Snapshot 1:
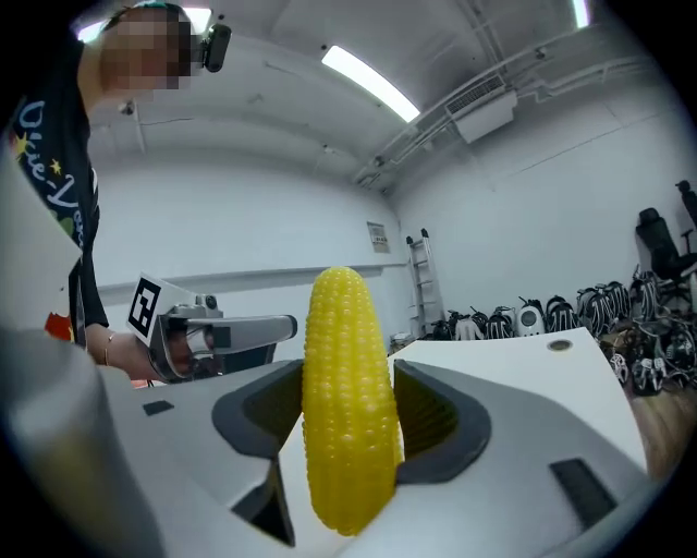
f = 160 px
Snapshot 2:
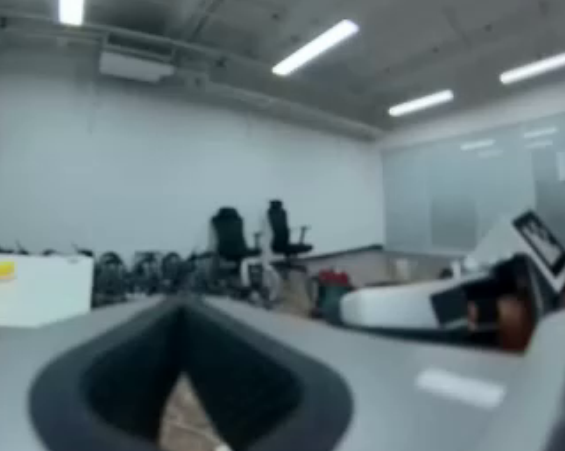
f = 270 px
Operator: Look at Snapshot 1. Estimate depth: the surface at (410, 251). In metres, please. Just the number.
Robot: 2.97
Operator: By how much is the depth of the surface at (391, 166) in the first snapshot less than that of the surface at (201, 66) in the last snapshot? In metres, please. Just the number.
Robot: 0.66
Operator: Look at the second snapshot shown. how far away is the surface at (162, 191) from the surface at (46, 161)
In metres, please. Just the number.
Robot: 1.67
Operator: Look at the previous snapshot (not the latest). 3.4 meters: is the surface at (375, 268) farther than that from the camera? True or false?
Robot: False
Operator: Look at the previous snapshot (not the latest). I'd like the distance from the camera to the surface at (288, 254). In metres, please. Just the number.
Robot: 1.76
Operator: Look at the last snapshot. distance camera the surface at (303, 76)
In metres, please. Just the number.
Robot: 4.75
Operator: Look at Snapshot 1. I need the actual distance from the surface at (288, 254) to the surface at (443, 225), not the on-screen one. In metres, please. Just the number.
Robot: 2.48
